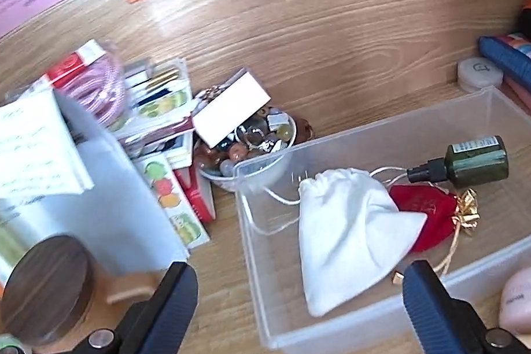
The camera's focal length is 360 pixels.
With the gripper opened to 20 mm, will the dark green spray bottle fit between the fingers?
No.
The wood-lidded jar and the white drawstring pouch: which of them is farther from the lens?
white drawstring pouch
